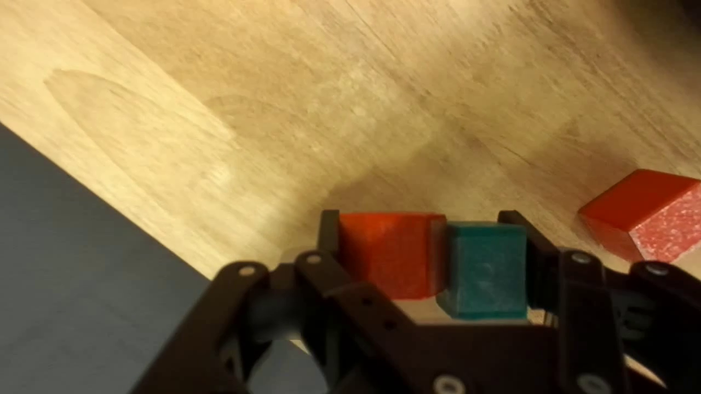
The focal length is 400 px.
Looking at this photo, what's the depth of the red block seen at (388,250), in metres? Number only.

0.146

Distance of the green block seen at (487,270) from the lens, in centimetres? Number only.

14.1

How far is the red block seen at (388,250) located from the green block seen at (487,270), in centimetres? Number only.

3.5

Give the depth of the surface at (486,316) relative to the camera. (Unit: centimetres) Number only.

14.1

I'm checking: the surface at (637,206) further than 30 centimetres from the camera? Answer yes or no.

no

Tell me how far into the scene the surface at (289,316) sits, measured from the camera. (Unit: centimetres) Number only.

11.6

